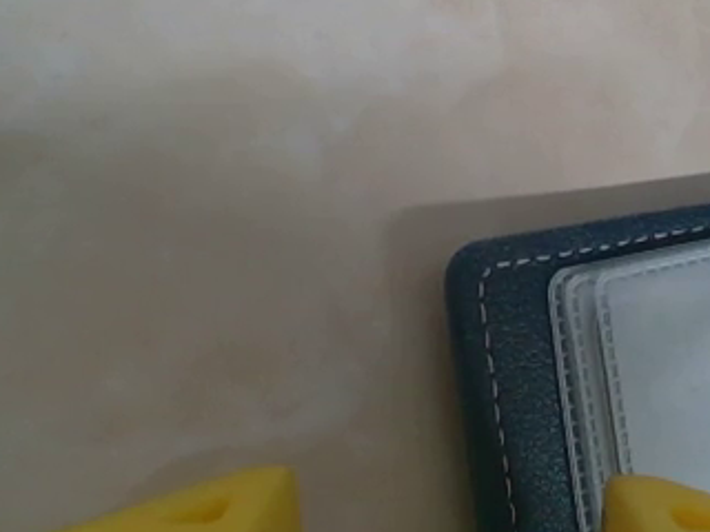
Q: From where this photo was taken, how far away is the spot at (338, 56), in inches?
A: 4.2
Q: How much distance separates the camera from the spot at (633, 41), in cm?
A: 11.8
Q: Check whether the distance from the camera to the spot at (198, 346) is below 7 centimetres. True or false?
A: False.
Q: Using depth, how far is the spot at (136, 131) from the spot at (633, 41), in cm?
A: 6.8
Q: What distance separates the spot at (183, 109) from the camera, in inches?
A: 4.0
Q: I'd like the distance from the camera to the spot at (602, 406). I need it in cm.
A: 10.6
